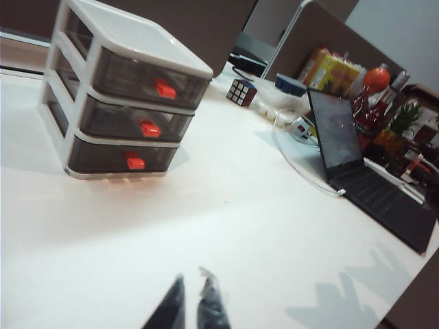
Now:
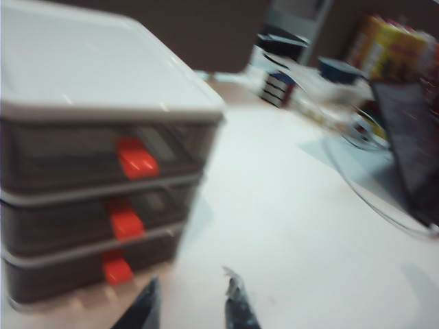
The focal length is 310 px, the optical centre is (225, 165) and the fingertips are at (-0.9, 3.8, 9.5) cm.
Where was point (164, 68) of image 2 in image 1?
[175, 48]
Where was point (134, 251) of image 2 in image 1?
[145, 157]
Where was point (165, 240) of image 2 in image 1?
[163, 155]
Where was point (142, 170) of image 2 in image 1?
[167, 94]
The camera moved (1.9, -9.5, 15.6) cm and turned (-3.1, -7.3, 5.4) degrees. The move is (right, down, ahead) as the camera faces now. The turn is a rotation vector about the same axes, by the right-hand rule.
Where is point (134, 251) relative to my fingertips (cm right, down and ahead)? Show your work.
In image 1: (145, 157)
Lens distortion: small
Corrected for the turn = (145, 157) rotated by (3.1, 7.3, -5.4) degrees = (185, 146)
Disparity in y = 146 - 251 = -105 px
Pixels from centre = 146 - 165 = -19 px
Depth = (focal length * move down - pixels from centre * move ahead) / disparity = (310 * (-9.5) - (-19) * 15.6) / (-105) = (-2945 - (-296.4)) / (-105) = -2648.6 / (-105) = 25.2 cm
Right of the camera = (x - centre x) * depth / focal length = (134 - 225) * 25.2 / 310 = -7.4 cm
Down from the camera = (y - centre y) * depth / focal length = (251 - 165) * 25.2 / 310 = 7.0 cm
From the fingertips = (right, down, depth) - fingertips = (-7.4, 7.0, 25.2) - (-0.9, 3.8, 9.5) = (-6.5, 3.2, 15.7) cm
Would closing now pinch that exact spot? no
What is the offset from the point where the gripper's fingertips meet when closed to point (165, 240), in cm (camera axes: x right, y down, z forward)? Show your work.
In image 1: (163, 155)
Lens distortion: small
Corrected for the turn = (163, 155) rotated by (3.1, 7.3, -5.4) degrees = (202, 142)
Disparity in y = 142 - 240 = -98 px
Pixels from centre = 142 - 165 = -23 px
Depth = (focal length * move down - pixels from centre * move ahead) / disparity = (310 * (-9.5) - (-23) * 15.6) / (-98) = (-2945 - (-358.8)) / (-98) = -2586.2 / (-98) = 26.4 cm
Right of the camera = (x - centre x) * depth / focal length = (165 - 225) * 26.4 / 310 = -5.1 cm
Down from the camera = (y - centre y) * depth / focal length = (240 - 165) * 26.4 / 310 = 6.4 cm
From the fingertips = (right, down, depth) - fingertips = (-5.1, 6.4, 26.4) - (-0.9, 3.8, 9.5) = (-4.2, 2.6, 16.9) cm
Would closing now pinch that exact spot? no
